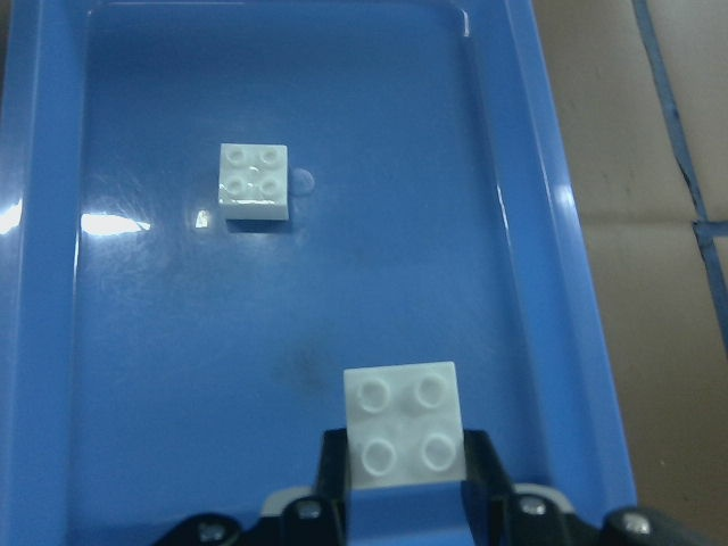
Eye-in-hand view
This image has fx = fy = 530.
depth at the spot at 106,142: 0.273 m
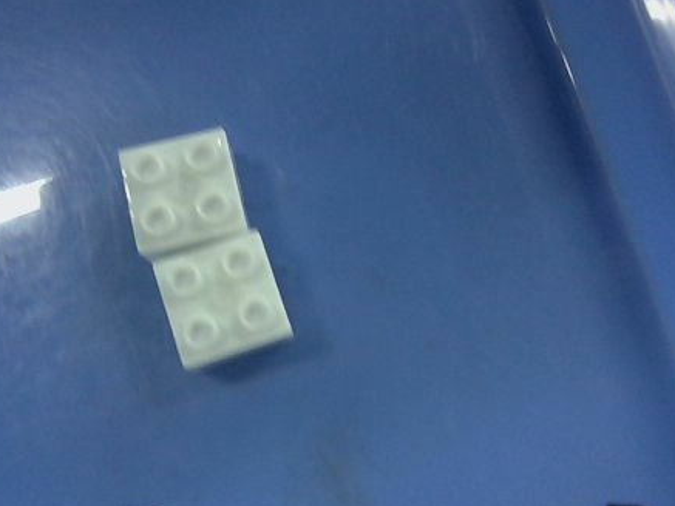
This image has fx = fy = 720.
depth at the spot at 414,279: 0.226 m
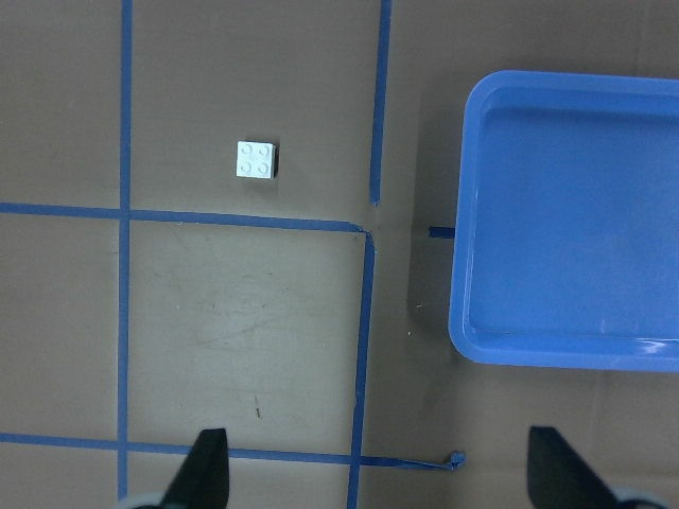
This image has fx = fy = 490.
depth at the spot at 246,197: 0.478 m
